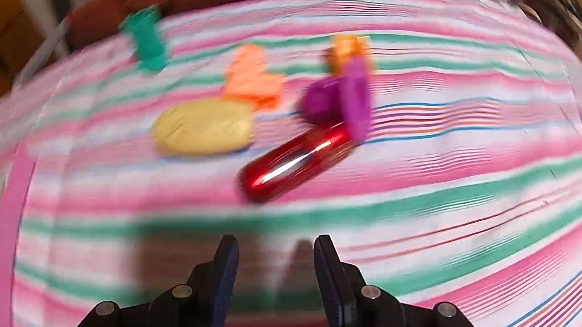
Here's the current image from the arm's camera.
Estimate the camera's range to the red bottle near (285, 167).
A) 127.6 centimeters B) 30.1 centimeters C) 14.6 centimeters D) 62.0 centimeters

C

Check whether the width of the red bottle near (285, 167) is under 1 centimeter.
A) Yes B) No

B

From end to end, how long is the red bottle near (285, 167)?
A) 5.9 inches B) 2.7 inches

B

